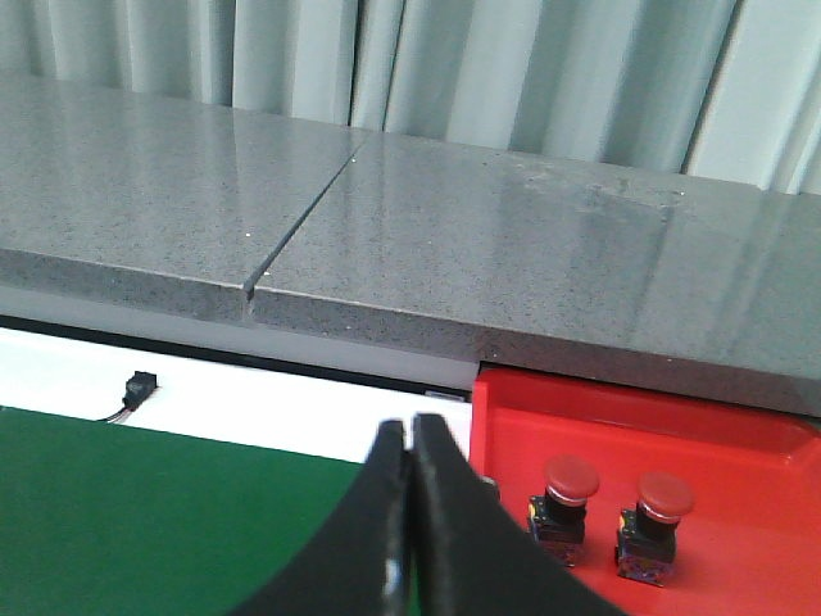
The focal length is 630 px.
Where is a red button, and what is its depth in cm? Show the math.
Location: (571, 475)
Edges: (547, 477), (598, 477)
Apparent size = 598 - 547 = 51 px
Real size ≈ 3.6 cm
Depth = focal length × real size / apparent size = 630 × 3.6 / 51 = 44.5 cm
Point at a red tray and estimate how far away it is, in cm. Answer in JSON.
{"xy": [748, 558], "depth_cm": 48.1}
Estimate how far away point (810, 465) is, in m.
0.574
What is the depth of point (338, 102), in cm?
112.8
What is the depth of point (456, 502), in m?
0.083
